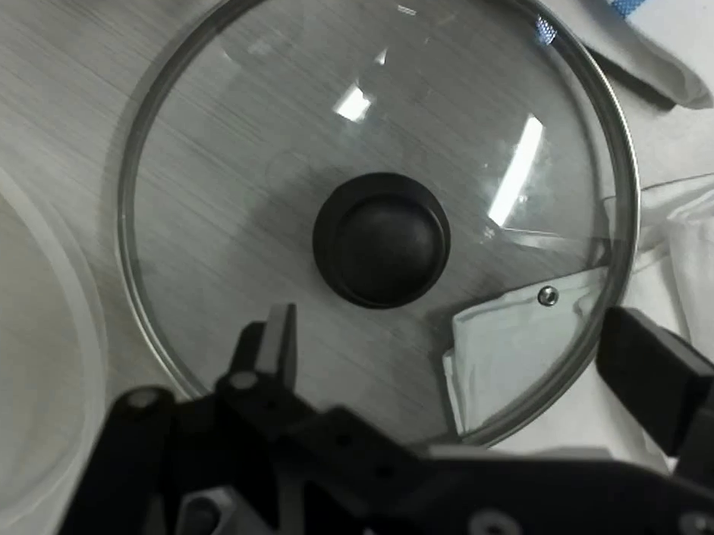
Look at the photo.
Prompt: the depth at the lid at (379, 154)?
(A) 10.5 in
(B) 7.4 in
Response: A

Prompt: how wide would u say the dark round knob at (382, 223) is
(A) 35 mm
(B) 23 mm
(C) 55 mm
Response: C

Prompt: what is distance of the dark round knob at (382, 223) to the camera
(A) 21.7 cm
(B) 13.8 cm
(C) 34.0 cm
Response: A

